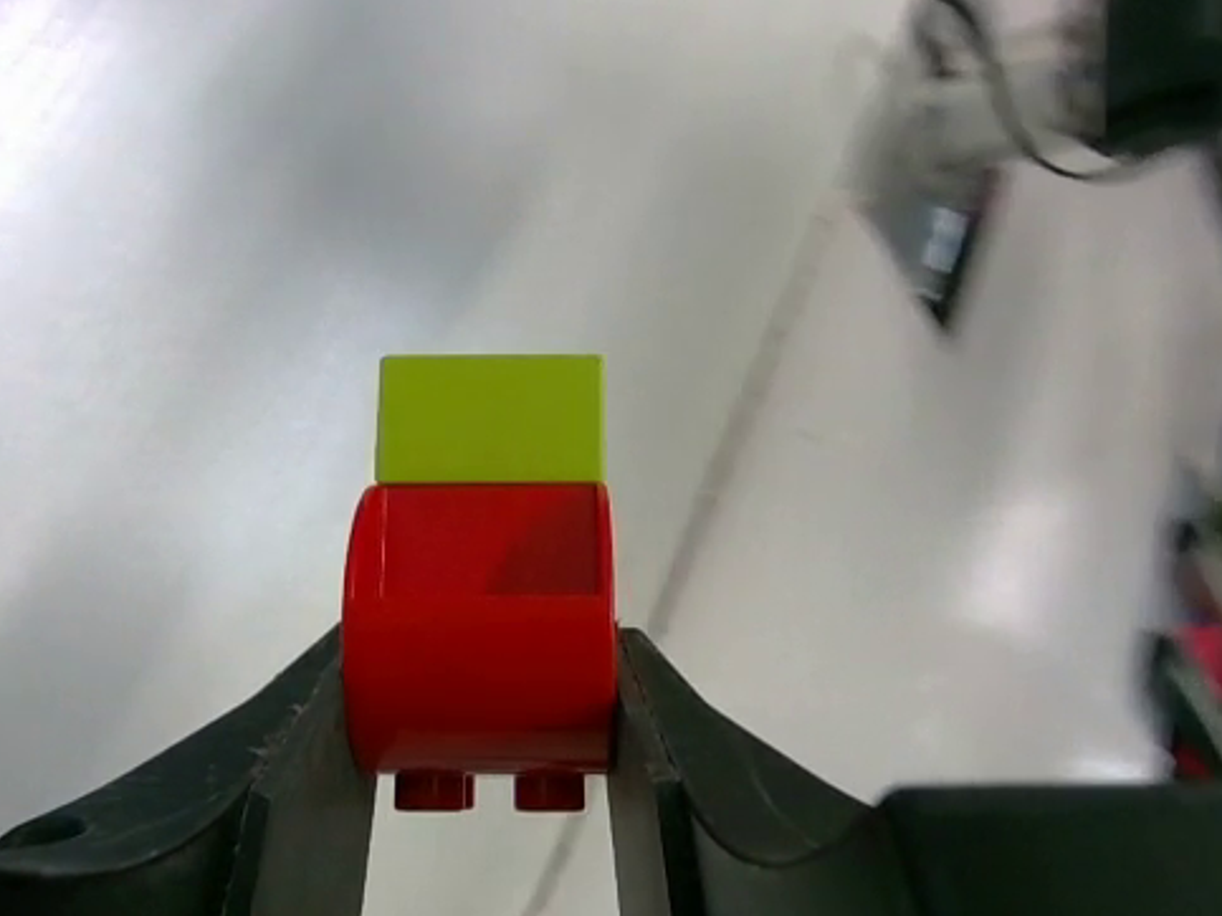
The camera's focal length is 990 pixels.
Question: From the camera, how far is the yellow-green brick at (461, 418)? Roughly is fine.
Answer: 5 inches

